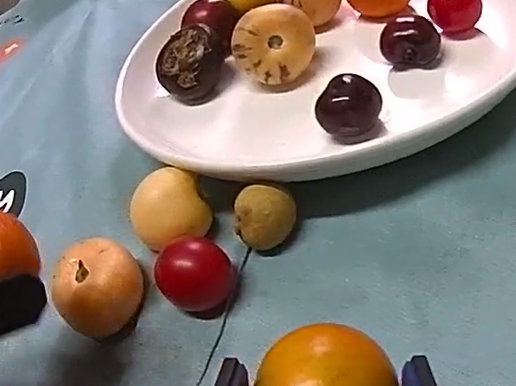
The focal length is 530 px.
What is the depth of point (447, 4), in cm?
27.0
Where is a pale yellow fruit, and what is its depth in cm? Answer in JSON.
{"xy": [169, 206], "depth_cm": 22.6}
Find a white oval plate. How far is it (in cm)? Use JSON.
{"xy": [248, 133], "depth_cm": 27.5}
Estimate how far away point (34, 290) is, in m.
0.153
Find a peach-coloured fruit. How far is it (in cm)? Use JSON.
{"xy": [95, 298], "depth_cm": 20.8}
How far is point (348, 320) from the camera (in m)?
0.199
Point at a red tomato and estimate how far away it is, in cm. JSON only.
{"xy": [195, 272], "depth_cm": 20.3}
